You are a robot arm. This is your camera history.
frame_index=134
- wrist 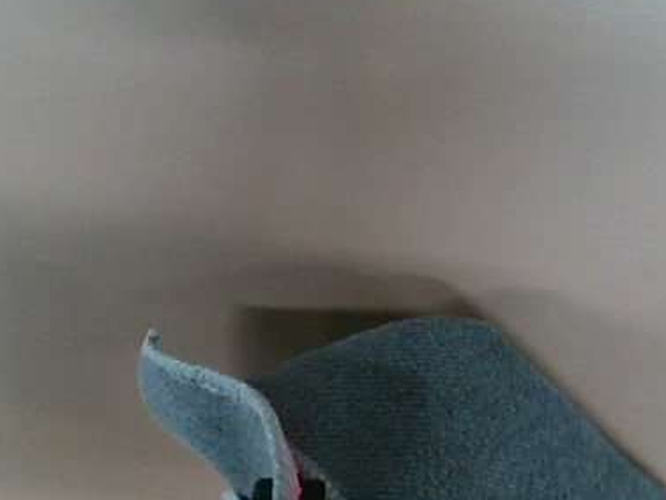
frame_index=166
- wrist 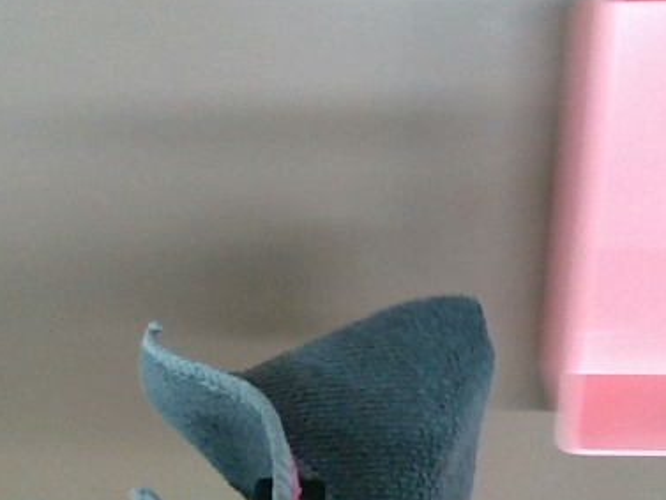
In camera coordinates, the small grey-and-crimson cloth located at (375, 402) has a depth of 7.1 inches.
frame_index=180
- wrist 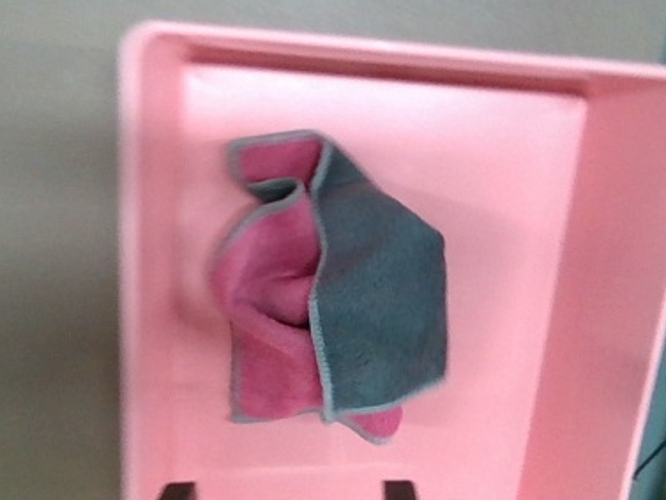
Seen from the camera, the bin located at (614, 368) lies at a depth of 13.7 inches.
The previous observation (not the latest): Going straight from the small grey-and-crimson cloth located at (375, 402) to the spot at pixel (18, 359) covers 20.6 inches.
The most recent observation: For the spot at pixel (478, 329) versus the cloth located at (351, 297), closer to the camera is the cloth located at (351, 297).
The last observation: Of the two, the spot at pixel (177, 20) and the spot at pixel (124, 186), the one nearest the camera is the spot at pixel (124, 186).
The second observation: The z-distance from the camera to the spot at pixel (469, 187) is 20.9 inches.
